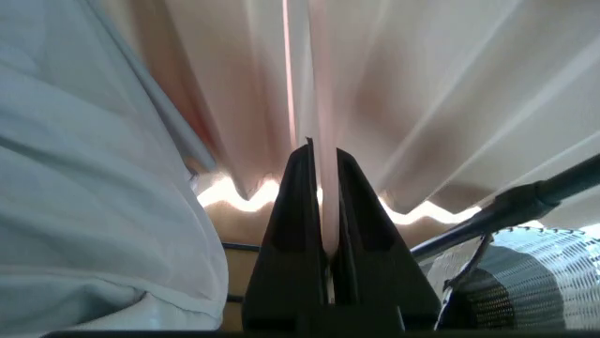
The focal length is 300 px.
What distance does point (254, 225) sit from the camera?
940 millimetres

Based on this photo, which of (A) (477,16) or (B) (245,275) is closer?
(A) (477,16)

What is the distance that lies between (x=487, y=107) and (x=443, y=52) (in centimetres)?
19.9

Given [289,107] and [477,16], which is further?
[289,107]

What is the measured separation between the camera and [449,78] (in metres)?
0.48

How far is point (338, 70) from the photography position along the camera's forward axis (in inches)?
18.07

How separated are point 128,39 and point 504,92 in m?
0.60

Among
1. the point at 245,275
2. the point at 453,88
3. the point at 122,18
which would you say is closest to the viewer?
the point at 122,18

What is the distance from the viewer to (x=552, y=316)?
2.347 feet

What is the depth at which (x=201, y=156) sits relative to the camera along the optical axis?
2.235ft

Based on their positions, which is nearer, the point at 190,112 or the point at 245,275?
the point at 190,112

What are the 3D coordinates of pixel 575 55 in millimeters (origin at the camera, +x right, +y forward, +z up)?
(423, 458, 172)

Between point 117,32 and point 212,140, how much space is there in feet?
1.01

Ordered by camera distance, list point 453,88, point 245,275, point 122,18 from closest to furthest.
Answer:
point 122,18
point 453,88
point 245,275

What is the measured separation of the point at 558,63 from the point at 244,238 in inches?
32.16

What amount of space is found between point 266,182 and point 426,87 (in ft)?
1.80

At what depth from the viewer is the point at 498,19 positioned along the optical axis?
0.39 metres

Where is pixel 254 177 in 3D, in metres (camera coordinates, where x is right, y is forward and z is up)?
(-0.120, 0.870, -0.026)

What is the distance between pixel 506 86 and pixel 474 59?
4.38 inches

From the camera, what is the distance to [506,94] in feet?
1.74

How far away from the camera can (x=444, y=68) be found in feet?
1.52

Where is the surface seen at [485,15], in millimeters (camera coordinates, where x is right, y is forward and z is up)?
(237, 380, 193)

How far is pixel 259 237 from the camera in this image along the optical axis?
36.67 inches
